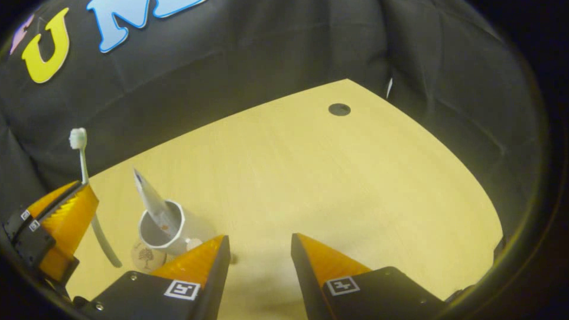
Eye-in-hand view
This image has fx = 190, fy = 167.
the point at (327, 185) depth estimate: 0.316 metres
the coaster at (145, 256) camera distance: 0.236 metres
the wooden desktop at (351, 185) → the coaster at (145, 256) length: 0.401 metres
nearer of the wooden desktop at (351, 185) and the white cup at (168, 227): the white cup
